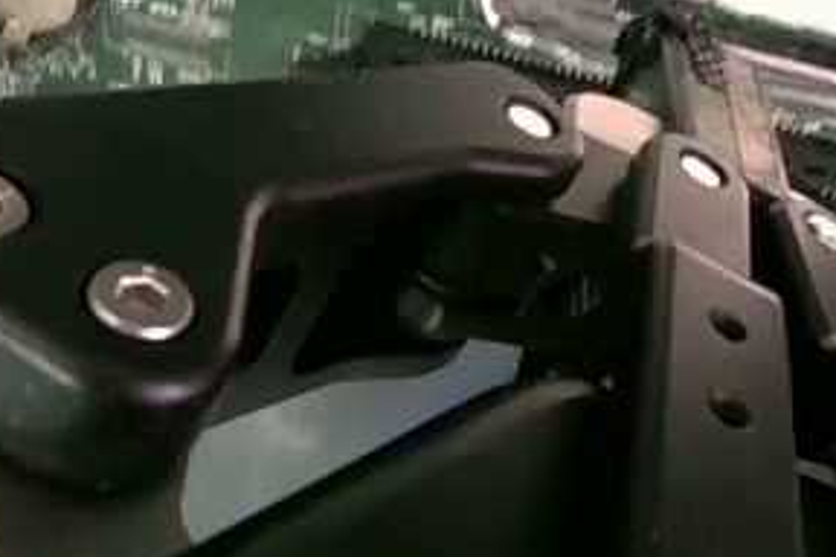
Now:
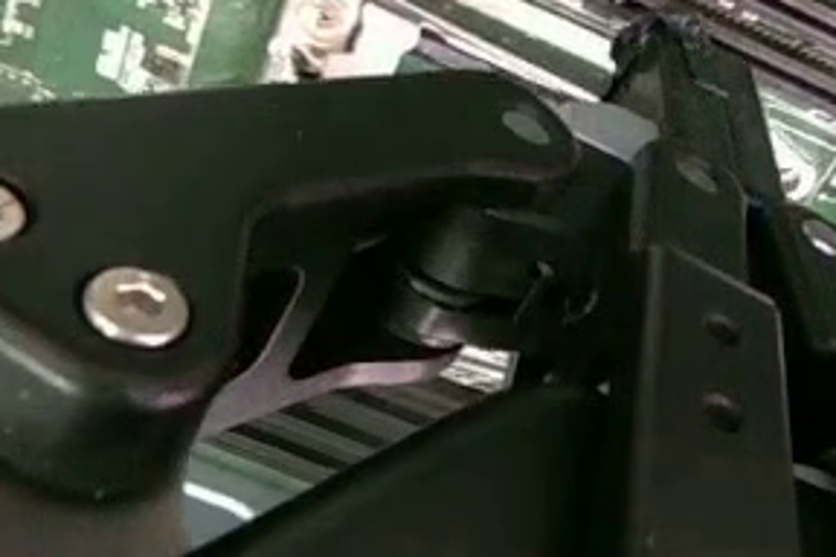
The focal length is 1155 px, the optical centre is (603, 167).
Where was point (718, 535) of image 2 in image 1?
on the gripper
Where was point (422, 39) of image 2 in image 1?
out of view
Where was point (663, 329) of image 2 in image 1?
on the gripper
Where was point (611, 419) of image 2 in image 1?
on the gripper
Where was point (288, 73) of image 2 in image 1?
out of view
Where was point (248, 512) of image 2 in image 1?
hidden
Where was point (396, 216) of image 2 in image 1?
on the gripper
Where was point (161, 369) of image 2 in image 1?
on the gripper
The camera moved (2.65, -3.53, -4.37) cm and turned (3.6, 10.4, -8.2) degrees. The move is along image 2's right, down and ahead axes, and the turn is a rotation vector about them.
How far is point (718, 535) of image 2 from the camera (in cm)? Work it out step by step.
Match in image 1: it moves with the camera, so can't triangulate
Estimated depth ~ 7.1 cm
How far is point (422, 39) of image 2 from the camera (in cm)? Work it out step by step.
Match in image 1: out of view, so can't triangulate
Estimated depth ~ 18.7 cm
